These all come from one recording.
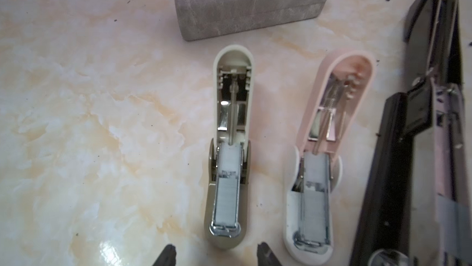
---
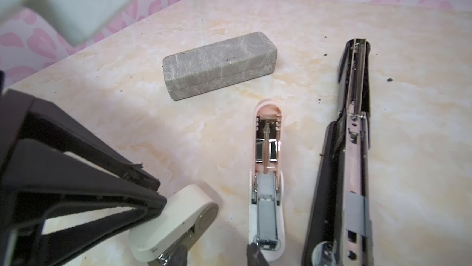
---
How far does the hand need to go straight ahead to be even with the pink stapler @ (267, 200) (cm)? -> 5.1
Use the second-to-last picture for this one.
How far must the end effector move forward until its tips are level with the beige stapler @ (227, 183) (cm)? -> 3.4
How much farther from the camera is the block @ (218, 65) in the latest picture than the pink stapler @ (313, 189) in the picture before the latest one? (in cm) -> 13.2
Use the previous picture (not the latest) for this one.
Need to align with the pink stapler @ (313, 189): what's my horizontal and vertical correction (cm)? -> right: 6.2 / up: 1.5
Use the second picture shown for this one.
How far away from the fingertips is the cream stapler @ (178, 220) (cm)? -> 4.0
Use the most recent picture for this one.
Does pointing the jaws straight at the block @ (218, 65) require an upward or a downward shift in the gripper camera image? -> up
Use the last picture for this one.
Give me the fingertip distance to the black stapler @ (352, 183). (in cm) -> 11.0
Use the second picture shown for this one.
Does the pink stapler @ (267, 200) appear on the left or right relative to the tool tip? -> right
